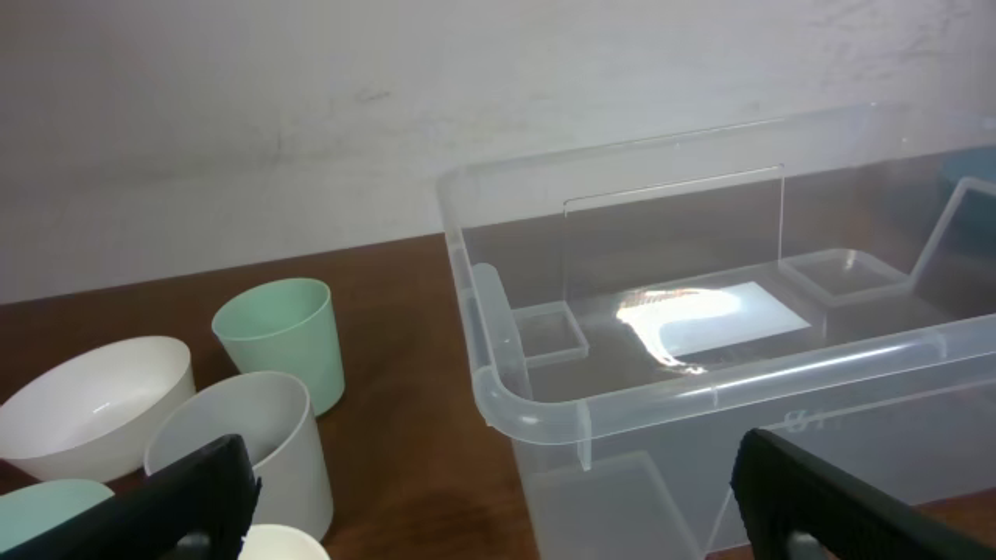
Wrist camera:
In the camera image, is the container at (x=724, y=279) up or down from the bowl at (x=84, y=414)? Up
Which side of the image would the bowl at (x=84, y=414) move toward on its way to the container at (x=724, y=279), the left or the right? Right
